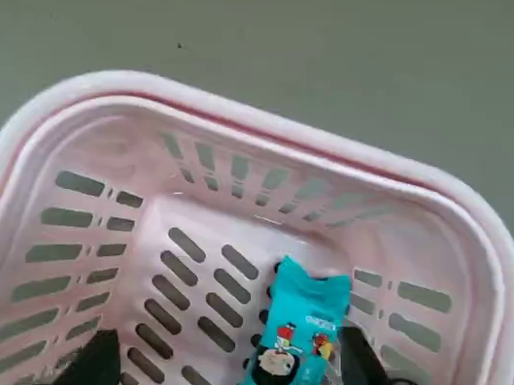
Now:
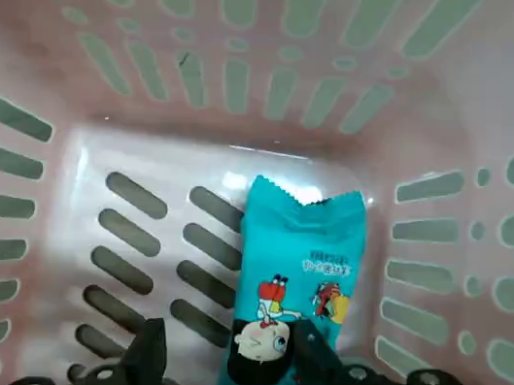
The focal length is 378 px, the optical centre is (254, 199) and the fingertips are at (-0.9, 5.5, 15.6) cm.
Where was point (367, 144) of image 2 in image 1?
[339, 238]
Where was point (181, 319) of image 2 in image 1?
[204, 330]
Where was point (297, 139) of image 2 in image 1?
[296, 225]
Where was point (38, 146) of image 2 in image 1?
[134, 212]
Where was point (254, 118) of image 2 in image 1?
[270, 211]
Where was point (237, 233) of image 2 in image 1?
[249, 280]
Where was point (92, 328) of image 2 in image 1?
[147, 326]
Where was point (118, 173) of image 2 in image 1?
[176, 228]
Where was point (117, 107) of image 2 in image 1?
[183, 187]
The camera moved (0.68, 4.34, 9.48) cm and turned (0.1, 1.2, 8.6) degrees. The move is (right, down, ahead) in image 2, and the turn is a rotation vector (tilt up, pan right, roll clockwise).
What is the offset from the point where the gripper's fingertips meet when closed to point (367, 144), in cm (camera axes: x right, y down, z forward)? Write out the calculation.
Same point in image 1: (339, 238)
Lens distortion: small
Without the rotation = (339, 238) rotated by (-0.1, -1.2, -8.6) degrees = (336, 226)
Disparity in y = 226 - 144 = 82 px
Pixels from centre = 226 - 199 = 27 px
Depth = (focal length * move down - pixels from centre * move ahead) / disparity = (378 * 4.34 - 27 * 9.48) / 82 = (1640.52 - 255.96) / 82 = 1384.56 / 82 = 16.9 cm
Right of the camera = (x - centre x) * depth / focal length = (367 - 254) * 16.9 / 378 = 5.1 cm
Down from the camera = (y - centre y) * depth / focal length = (144 - 199) * 16.9 / 378 = -2.5 cm
Offset = (right, down, depth) - fingertips = (5.1, -2.5, 16.9) - (-0.9, 5.5, 15.6) = (6.0, -8.0, 1.3) cm
Would closing now pinch that exact spot? no
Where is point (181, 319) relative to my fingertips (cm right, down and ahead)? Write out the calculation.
Same point in image 1: (204, 330)
Lens distortion: small
Without the rotation = (204, 330) rotated by (-0.1, -1.2, -8.6) degrees = (216, 338)
Disparity in x = 216 - 181 = 35 px
Pixels from centre = 216 - 254 = -38 px
Depth = (focal length * move right - pixels from centre * move ahead) / disparity = (378 * 0.68 - (-38) * 9.48) / 35 = (257.04 - (-360.24)) / 35 = 617.28 / 35 = 17.6 cm
Right of the camera = (x - centre x) * depth / focal length = (181 - 254) * 17.6 / 378 = -3.4 cm
Down from the camera = (y - centre y) * depth / focal length = (319 - 199) * 17.6 / 378 = 5.6 cm
Offset = (right, down, depth) - fingertips = (-3.4, 5.6, 17.6) - (-0.9, 5.5, 15.6) = (-2.5, 0.1, 2.0) cm
Would closing now pinch that exact spot? no
